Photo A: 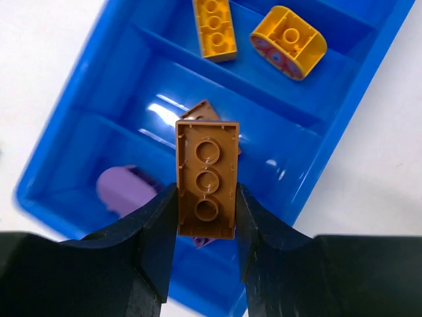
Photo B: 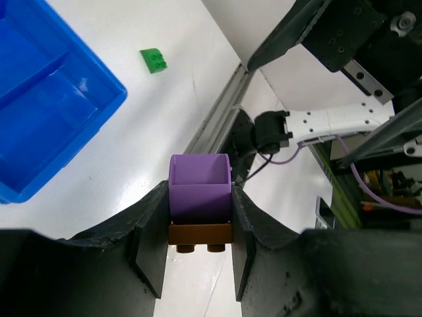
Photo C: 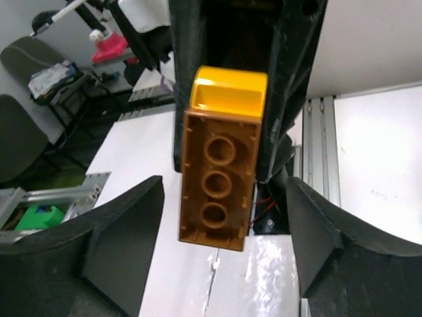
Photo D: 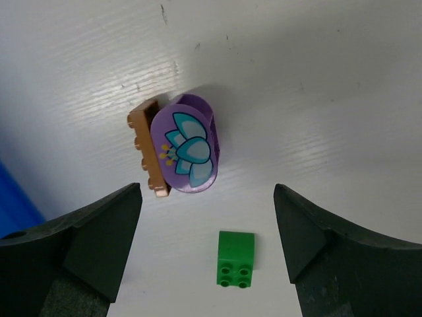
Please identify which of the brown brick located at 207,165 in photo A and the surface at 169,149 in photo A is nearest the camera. The brown brick located at 207,165 in photo A.
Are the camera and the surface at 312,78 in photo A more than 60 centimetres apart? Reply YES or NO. NO.
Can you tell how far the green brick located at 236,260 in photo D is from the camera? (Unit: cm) 22.2 centimetres.
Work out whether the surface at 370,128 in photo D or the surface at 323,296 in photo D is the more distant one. The surface at 370,128 in photo D.
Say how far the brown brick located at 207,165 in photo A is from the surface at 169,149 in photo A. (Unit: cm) 13.9 centimetres.
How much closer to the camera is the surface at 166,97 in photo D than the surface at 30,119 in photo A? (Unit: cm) 9.8 centimetres.
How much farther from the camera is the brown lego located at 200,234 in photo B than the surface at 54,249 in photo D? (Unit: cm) 5.6 centimetres.
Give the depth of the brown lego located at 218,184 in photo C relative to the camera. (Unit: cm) 14.4 centimetres.
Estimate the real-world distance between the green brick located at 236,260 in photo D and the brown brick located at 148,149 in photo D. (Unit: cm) 12.4 centimetres.
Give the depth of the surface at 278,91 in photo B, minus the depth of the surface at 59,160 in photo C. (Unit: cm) -177.7 centimetres.
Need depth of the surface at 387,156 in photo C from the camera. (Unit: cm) 55.9 centimetres.
